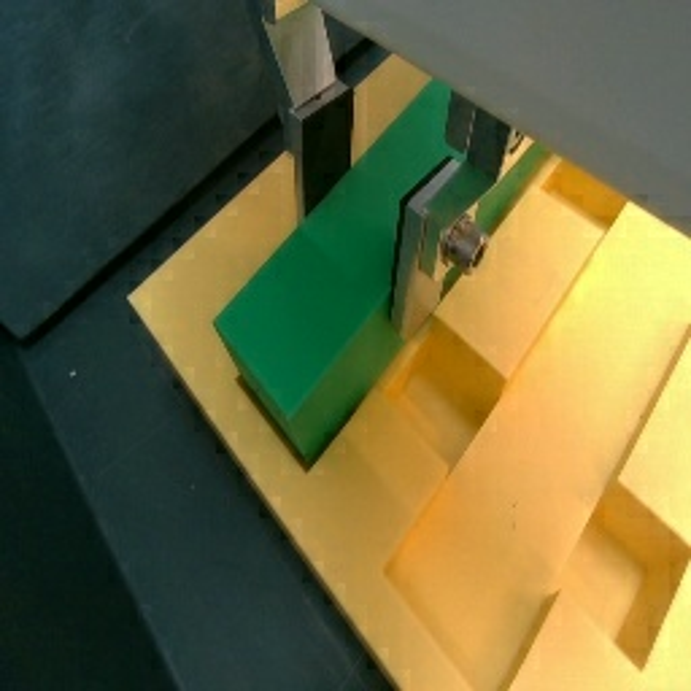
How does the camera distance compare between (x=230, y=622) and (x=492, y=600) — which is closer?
(x=492, y=600)

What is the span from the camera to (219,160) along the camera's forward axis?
27.6 centimetres

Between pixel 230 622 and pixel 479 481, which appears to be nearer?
pixel 479 481

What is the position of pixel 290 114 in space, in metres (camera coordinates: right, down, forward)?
(-0.014, -0.053, 0.128)

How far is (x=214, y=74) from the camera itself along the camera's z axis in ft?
0.89

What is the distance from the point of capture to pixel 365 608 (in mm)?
123

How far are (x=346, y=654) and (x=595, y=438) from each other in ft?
0.36

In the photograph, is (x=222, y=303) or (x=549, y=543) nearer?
(x=549, y=543)

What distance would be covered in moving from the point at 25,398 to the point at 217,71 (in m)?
0.18

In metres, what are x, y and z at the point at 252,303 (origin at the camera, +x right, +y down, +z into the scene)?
(-0.025, -0.010, 0.127)

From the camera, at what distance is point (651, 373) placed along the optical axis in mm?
154

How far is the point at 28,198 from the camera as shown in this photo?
0.749 feet

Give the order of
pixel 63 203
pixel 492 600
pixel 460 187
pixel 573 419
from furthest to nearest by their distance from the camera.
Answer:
pixel 63 203
pixel 573 419
pixel 492 600
pixel 460 187

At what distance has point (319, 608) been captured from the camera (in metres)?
0.17

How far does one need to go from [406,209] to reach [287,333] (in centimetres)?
4.2

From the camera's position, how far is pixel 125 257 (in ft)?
0.84

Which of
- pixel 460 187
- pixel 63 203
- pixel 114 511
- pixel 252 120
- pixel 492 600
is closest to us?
pixel 460 187

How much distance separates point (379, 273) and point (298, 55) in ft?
0.17

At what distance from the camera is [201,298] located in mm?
173

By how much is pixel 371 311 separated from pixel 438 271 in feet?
0.07

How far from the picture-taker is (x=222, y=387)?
0.511 feet

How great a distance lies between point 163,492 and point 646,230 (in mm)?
232

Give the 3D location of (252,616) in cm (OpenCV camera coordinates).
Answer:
(-3.5, 8.2, 17.1)
